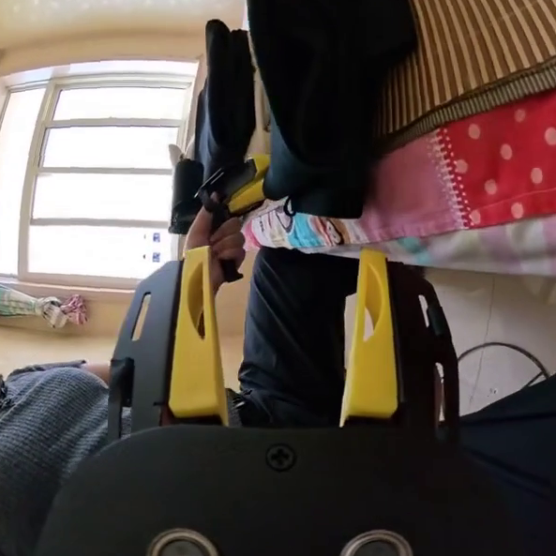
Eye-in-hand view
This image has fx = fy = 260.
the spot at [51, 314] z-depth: 1915 mm.
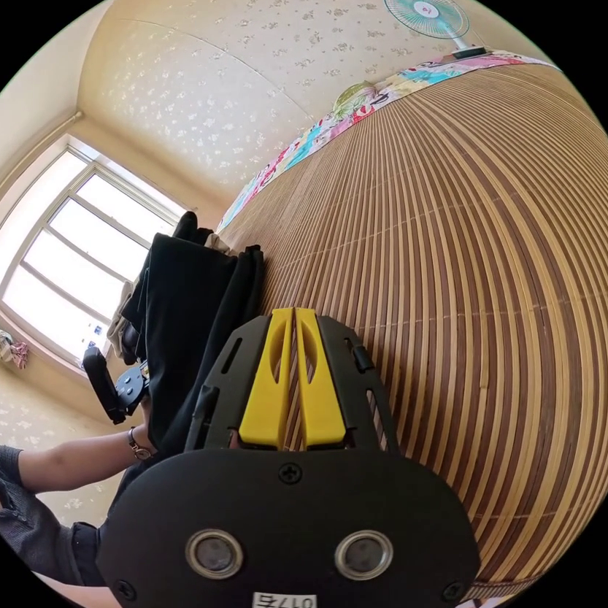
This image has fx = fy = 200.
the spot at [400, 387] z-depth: 131 mm.
